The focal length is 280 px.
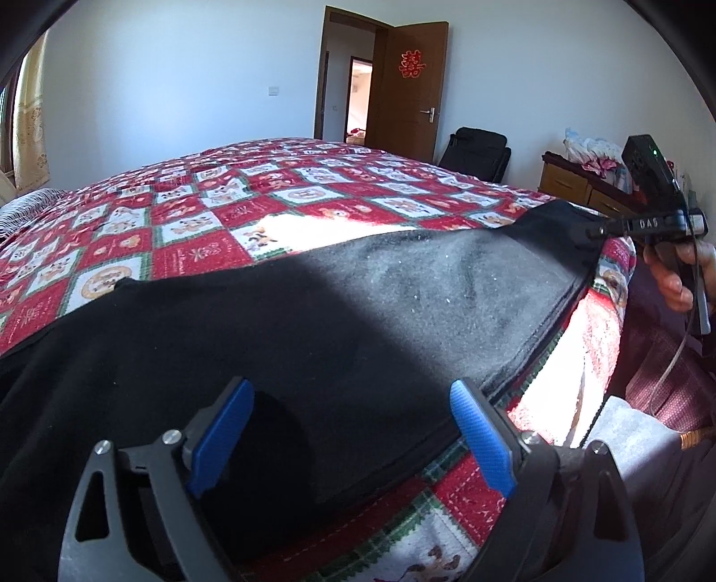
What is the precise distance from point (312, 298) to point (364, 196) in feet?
0.86

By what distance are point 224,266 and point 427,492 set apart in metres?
0.21

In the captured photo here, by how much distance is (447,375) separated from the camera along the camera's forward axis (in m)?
0.14

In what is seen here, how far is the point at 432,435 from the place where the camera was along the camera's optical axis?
0.368 feet

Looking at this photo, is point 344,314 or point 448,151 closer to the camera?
point 344,314

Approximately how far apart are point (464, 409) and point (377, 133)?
3.24 metres

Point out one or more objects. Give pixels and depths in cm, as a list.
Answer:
- open brown door [412, 90]: 204.6 cm

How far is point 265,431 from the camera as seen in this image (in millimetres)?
101

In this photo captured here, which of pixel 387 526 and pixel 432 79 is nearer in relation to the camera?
pixel 387 526

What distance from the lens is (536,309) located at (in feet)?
0.60

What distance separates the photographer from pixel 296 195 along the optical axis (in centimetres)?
35.7

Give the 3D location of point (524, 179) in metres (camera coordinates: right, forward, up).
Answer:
(1.427, 1.733, 1.025)

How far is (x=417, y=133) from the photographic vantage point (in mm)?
2259

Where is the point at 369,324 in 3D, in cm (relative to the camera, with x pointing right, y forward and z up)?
(1.1, 15.6, -1.1)

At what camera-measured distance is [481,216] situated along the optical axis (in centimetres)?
35.7

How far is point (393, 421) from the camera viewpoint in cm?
11.4

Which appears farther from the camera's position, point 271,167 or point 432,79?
point 432,79

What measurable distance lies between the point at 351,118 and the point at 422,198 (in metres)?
4.72
